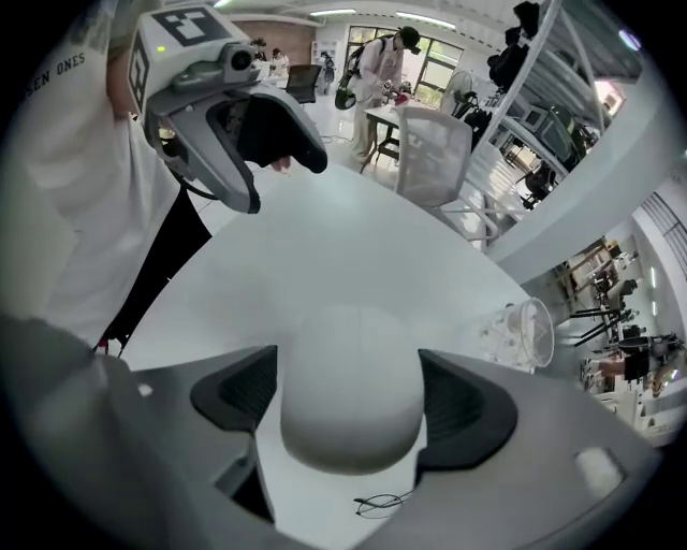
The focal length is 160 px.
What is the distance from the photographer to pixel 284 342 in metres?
0.174

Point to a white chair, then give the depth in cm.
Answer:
(435, 150), 47.0 cm

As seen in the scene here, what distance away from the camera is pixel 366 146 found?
1431 millimetres

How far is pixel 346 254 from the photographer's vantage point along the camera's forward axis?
9.27 inches

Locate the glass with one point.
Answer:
[526,333]

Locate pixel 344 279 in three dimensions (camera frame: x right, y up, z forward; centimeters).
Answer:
(-0.5, -1.2, 21.8)

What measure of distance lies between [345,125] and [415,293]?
301.0 cm

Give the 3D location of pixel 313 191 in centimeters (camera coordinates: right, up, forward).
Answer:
(-6.3, 14.8, 28.2)

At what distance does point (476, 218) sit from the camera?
4.441ft

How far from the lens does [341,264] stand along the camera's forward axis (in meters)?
0.227

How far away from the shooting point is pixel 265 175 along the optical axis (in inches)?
54.34

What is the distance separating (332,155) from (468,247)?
75.32 inches

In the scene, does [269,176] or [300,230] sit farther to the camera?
[269,176]

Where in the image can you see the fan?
(349, 365)

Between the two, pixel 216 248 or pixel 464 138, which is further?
pixel 464 138

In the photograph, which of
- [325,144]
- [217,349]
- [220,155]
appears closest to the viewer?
[220,155]

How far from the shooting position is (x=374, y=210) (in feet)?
0.929

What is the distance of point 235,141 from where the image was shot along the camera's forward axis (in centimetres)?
12.1

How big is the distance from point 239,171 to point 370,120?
5.775ft

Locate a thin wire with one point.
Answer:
[381,504]

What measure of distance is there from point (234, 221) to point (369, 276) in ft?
0.770
